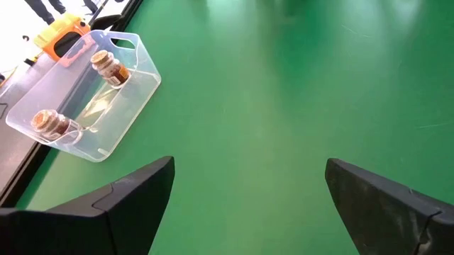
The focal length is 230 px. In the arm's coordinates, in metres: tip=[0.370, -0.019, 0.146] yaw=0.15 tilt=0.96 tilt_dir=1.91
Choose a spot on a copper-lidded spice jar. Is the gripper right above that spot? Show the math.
Copper-lidded spice jar: at (112, 70)
Where the gripper would land: (279, 229)
Offset right in the picture ≈ -0.238 m
Offset up in the picture ≈ 0.250 m
Picture right, in the arm's axes = (cos(yaw), sin(yaw)) = (cos(0.15), sin(0.15)) = (0.989, 0.149)
Picture up, in the arm's axes = (-sin(yaw), cos(yaw)) = (-0.149, 0.989)
Move = offset right × picture right + offset up × picture up = -0.238 × (0.989, 0.149) + 0.250 × (-0.149, 0.989) = (-0.273, 0.212) m
Goal = tip + move = (0.370, -0.019) + (-0.273, 0.212) = (0.097, 0.193) m
Distance to move = √((-0.273)² + 0.212²) = 0.346 m
Lined up (within 0.02 m)? 0.346 ≥ 0.02, so no
